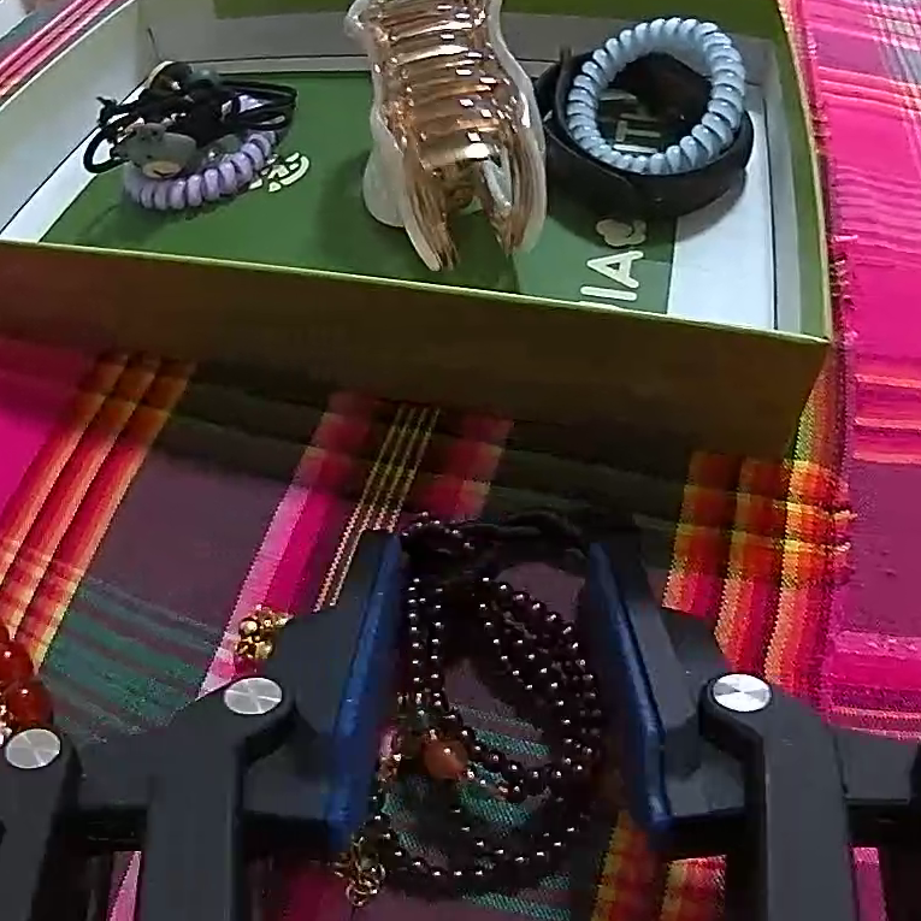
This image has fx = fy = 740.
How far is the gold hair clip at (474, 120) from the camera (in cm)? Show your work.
True span ≈ 3.4 cm
Opposite edges: (371, 131), (537, 114)
Apparent span = √((537 - 371)² + (131 - 114)²) = 167 px
Depth = focal length · true span / apparent span = 740 · 3.4 / 167 = 15.1 cm
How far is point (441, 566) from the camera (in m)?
0.13
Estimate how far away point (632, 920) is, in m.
0.09
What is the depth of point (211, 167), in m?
0.20
